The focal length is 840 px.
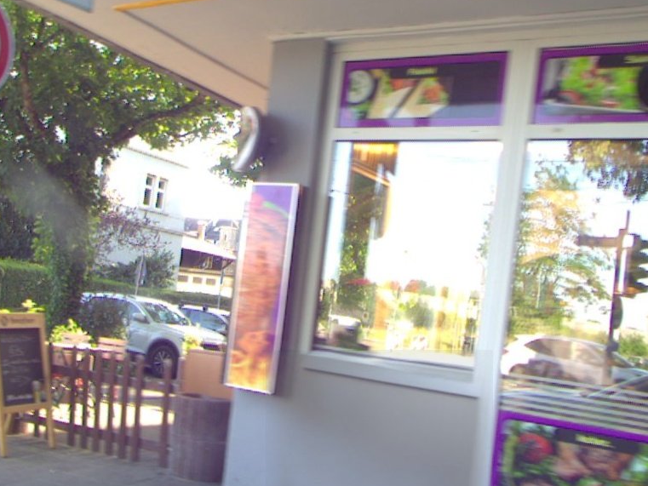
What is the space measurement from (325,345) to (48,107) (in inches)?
361

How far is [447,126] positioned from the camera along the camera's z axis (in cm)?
565

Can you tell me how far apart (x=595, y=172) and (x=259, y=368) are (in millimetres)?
4519

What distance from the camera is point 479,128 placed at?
18.1 feet

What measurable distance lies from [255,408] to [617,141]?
2.86 metres

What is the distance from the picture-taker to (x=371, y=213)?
32.1ft

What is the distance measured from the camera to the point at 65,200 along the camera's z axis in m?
14.0

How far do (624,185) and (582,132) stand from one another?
360 cm

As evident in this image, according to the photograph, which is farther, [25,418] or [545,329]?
[545,329]

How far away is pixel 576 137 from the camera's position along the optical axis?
524cm

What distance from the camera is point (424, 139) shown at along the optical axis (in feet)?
18.7

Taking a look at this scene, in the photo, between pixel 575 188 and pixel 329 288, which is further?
pixel 575 188

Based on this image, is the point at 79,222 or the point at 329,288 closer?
the point at 329,288

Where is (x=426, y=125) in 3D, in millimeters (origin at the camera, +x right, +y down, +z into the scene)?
(657, -737, 5707)

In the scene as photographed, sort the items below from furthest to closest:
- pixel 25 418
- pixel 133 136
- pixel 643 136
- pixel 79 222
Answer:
pixel 133 136, pixel 79 222, pixel 25 418, pixel 643 136

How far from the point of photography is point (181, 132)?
16.2 m

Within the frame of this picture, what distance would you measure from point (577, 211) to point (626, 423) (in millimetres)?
4139

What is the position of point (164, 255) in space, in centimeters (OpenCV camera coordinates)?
(-806, 61, 4179)

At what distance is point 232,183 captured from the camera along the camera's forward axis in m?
26.3

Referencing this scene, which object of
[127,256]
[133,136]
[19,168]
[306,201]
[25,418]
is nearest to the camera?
[306,201]

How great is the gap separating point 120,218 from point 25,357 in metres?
31.5

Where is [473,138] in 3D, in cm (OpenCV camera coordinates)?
(93, -63, 553)

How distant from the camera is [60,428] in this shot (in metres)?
7.08
